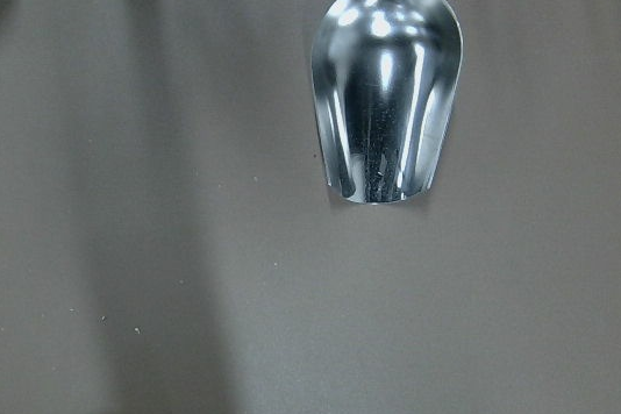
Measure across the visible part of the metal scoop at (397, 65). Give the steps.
True size ≈ 9.5 cm
Opposite edges: (312, 65), (461, 65)
Size in the image = 461 − 312 = 149 px
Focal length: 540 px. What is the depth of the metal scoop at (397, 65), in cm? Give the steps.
Distance = focal length × true size ÷ size in the image = 540 × 9.5 ÷ 149 = 34.4 cm
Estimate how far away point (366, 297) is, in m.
0.385
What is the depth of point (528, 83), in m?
0.375
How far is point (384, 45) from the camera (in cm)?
34.9
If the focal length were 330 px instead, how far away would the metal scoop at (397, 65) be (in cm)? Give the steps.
Distance = focal length × true size ÷ size in the image = 330 × 9.5 ÷ 149 = 21.0 cm
